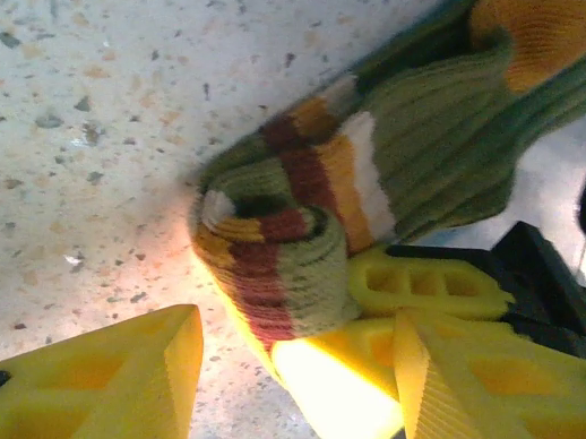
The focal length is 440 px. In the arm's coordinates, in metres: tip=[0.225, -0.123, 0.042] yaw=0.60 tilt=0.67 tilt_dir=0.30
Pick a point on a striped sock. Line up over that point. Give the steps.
Striped sock: at (268, 254)
Spot straight below the gripper: (259, 284)
Offset right in the picture ≈ 0.003 m
Offset up in the picture ≈ 0.009 m
Picture right, in the arm's axes = (cos(yaw), sin(yaw)) = (cos(0.60), sin(0.60)) = (0.825, 0.565)
Picture up, in the arm's axes = (-sin(yaw), cos(yaw)) = (-0.565, 0.825)
Move = offset right × picture right + offset up × picture up = 0.003 × (0.825, 0.565) + 0.009 × (-0.565, 0.825) = (-0.003, 0.009) m
Target = tip + move = (0.225, -0.123) + (-0.003, 0.009) = (0.222, -0.114) m
Length of the move = √((-0.003)² + 0.009²) = 0.009 m
Lined up before moving (within 0.02 m)? 0.009 < 0.02, so yes
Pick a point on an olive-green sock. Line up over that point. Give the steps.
Olive-green sock: at (438, 123)
Spot straight below the gripper: (259, 284)
Offset right in the picture ≈ 0.067 m
Offset up in the picture ≈ 0.016 m
Picture right, in the arm's axes = (cos(yaw), sin(yaw)) = (cos(0.60), sin(0.60)) = (0.825, 0.565)
Picture up, in the arm's axes = (-sin(yaw), cos(yaw)) = (-0.565, 0.825)
Move = offset right × picture right + offset up × picture up = 0.067 × (0.825, 0.565) + 0.016 × (-0.565, 0.825) = (0.046, 0.051) m
Target = tip + move = (0.225, -0.123) + (0.046, 0.051) = (0.271, -0.072) m
Length of the move = √(0.046² + 0.051²) = 0.069 m
Lined up before moving (within 0.02 m)? 0.069 ≥ 0.02, so no
